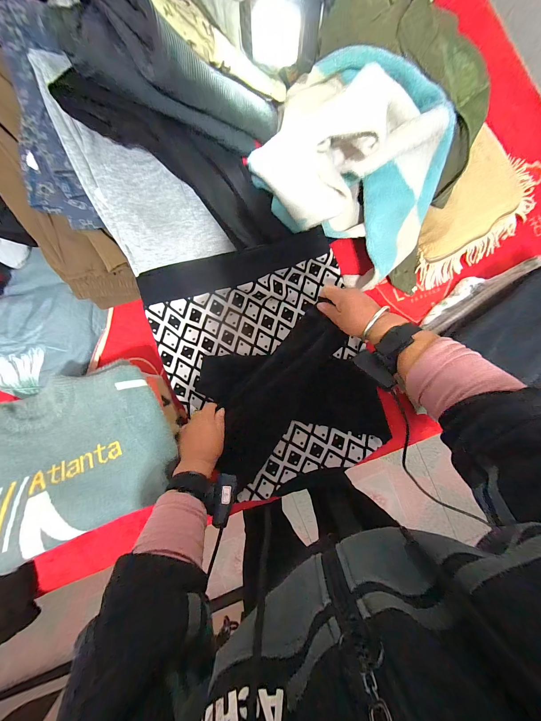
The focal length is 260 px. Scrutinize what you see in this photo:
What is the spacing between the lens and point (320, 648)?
16.9cm

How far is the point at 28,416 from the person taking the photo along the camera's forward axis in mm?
476

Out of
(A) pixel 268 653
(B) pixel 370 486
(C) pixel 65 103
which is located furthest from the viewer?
(B) pixel 370 486

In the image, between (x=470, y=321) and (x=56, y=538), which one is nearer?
(x=56, y=538)

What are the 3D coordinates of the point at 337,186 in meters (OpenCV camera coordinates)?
(0.112, -0.291, 0.429)

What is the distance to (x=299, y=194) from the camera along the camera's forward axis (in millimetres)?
420

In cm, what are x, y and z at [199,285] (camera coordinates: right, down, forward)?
(-13.5, -14.3, 48.9)

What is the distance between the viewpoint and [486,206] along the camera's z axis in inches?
19.19

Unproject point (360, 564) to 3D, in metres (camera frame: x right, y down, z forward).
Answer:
(0.073, 0.166, 0.209)

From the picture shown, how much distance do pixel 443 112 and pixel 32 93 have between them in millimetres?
636

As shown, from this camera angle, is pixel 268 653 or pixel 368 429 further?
pixel 368 429

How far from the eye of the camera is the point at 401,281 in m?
0.555

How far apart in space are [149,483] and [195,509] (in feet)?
0.385

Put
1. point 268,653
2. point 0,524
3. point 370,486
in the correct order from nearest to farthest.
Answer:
point 268,653 < point 0,524 < point 370,486

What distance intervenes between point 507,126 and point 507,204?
30.2 cm

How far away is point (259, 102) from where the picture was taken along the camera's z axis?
1.342 ft

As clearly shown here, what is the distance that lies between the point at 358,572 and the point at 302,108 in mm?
632

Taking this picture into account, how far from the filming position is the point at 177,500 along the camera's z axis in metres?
0.345

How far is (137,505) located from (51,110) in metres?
0.634

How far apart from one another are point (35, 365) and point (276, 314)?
49.5 cm

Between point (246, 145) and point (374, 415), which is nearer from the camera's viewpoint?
point (246, 145)

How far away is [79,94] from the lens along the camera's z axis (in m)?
0.345

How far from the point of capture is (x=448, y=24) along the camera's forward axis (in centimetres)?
41.2
